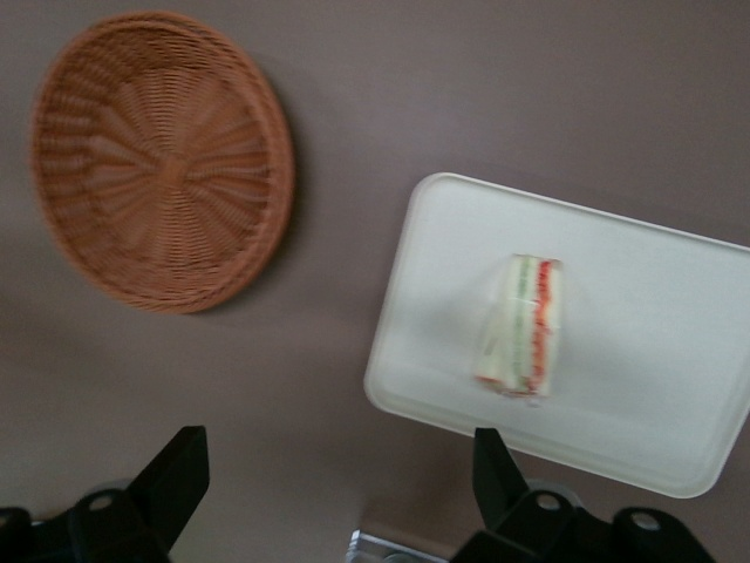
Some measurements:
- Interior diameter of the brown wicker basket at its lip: 27.2 centimeters
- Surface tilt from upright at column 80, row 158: 48 degrees
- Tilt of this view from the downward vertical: 13 degrees
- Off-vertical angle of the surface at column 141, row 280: 35 degrees
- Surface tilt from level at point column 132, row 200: 1 degree
